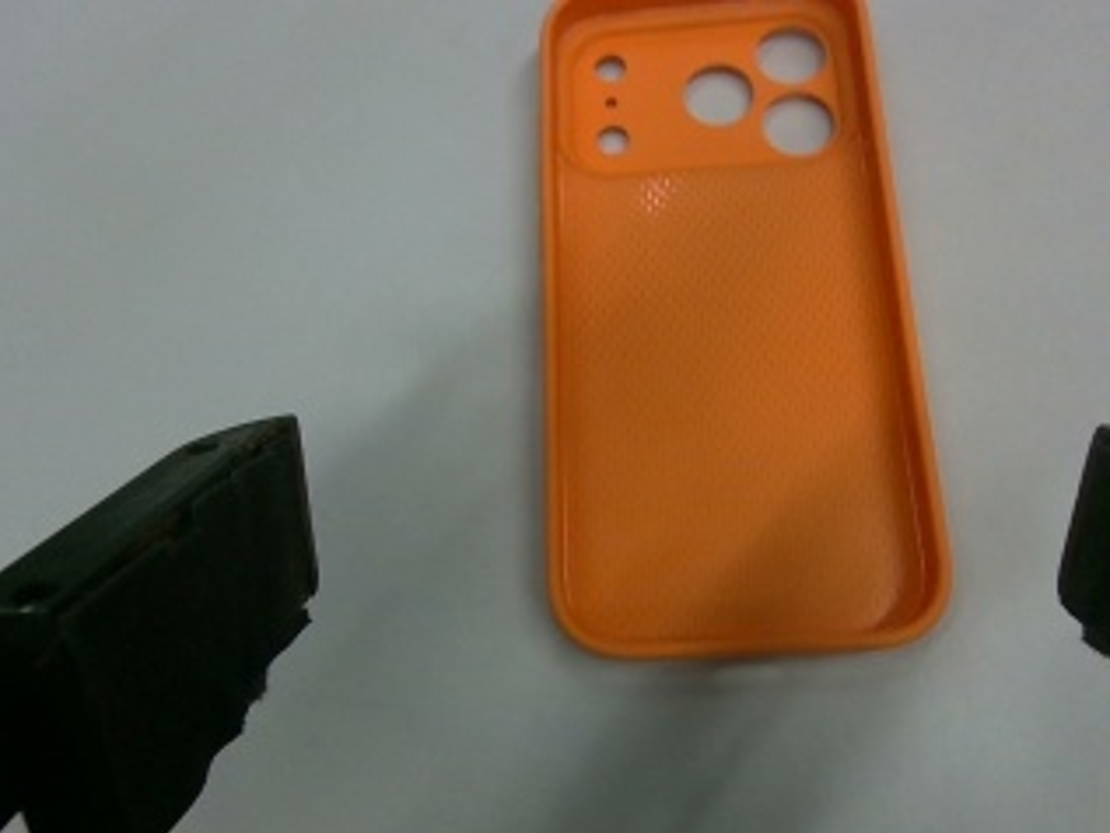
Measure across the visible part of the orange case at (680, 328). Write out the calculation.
Real size ≈ 7.7 cm
Opposite edges: (548, 330), (912, 325)
Size in the image = √((912 - 548)² + (330 - 325)²) = 364 px
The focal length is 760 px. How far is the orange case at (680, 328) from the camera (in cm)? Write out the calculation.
Depth = focal length × real size / size in the image = 760 × 7.7 / 364 = 16.1 cm
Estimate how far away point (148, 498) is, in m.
0.068
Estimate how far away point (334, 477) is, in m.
0.163
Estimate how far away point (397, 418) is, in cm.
16.6
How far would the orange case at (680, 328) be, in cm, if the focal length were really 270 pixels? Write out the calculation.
Depth = focal length × real size / size in the image = 270 × 7.7 / 364 = 5.7 cm
